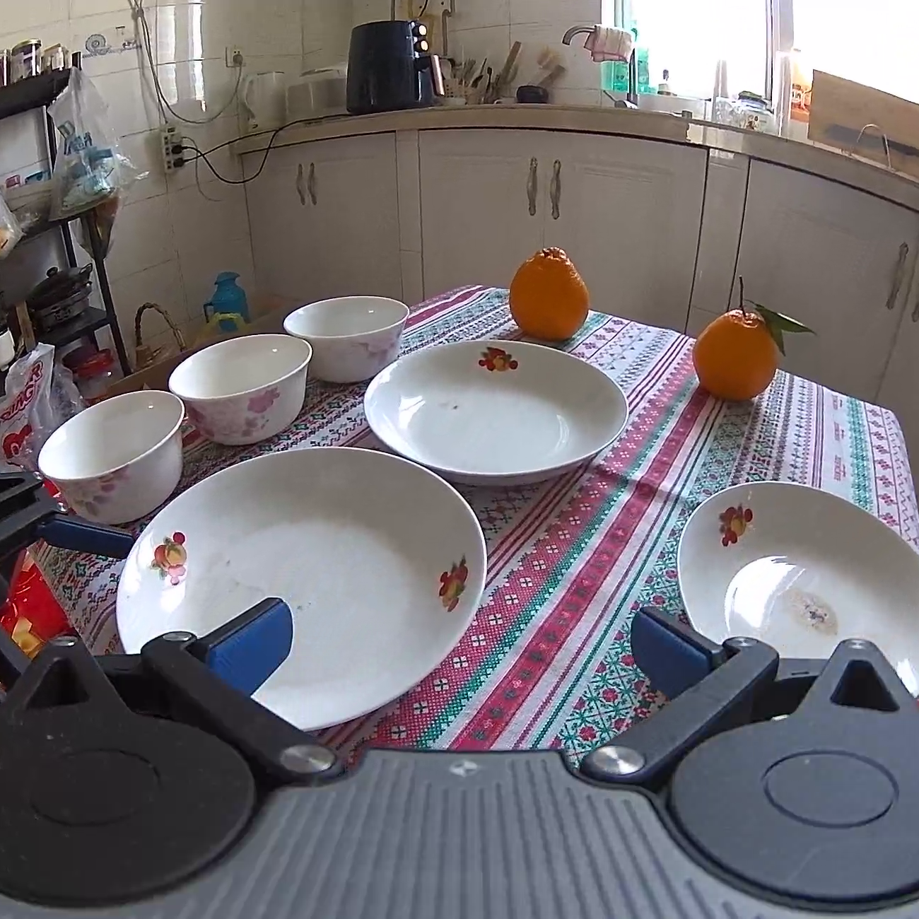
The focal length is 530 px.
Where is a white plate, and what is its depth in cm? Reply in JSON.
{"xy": [487, 413], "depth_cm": 39.8}
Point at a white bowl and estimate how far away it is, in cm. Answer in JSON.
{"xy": [263, 400], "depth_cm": 33.5}
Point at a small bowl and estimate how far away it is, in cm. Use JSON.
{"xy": [353, 336], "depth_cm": 39.4}
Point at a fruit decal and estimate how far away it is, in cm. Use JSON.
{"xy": [169, 560], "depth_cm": 25.0}
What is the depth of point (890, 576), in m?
0.232
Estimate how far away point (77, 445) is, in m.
0.302
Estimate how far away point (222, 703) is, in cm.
6.4
